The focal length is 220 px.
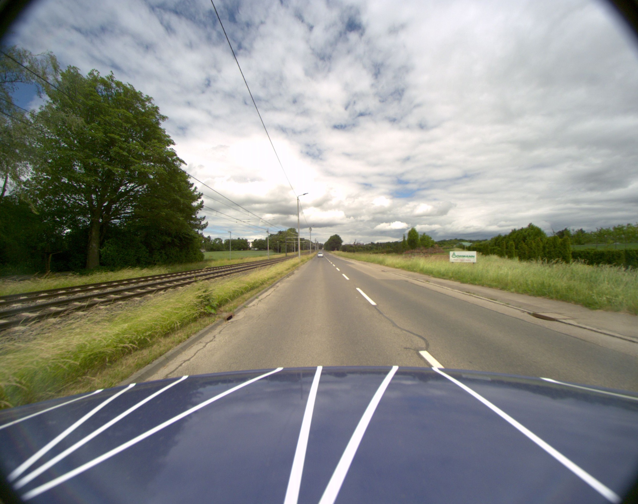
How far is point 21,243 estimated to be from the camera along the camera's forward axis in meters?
15.9

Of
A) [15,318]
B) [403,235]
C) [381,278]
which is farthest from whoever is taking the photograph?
[403,235]

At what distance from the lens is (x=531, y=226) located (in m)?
44.5

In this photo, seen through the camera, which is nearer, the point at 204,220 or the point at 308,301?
the point at 308,301

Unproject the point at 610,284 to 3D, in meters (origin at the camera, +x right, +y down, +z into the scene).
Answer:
(9.21, 0.96, 7.12)

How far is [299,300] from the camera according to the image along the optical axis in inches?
312

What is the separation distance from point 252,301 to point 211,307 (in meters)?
2.52

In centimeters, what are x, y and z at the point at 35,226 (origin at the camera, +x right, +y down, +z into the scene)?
(-2105, -210, 1655)

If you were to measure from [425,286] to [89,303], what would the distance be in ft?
45.3

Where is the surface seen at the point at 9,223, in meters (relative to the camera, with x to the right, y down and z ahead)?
(-21.82, -2.16, 15.73)

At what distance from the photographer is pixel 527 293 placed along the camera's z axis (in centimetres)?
750

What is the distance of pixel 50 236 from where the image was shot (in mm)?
17368

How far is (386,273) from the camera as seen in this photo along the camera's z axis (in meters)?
17.4

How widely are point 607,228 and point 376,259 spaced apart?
22.9 m

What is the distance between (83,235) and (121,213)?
360cm

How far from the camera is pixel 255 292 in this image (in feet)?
30.1

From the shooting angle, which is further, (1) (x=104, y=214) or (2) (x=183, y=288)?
(1) (x=104, y=214)

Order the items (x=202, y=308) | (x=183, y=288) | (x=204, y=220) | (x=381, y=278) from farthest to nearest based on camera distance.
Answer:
1. (x=204, y=220)
2. (x=381, y=278)
3. (x=183, y=288)
4. (x=202, y=308)

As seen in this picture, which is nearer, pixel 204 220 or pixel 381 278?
pixel 381 278

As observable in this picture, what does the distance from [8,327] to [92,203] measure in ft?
68.9

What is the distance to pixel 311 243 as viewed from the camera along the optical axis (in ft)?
202

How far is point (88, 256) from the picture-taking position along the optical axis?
67.3 feet

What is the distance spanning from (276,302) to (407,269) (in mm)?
13335
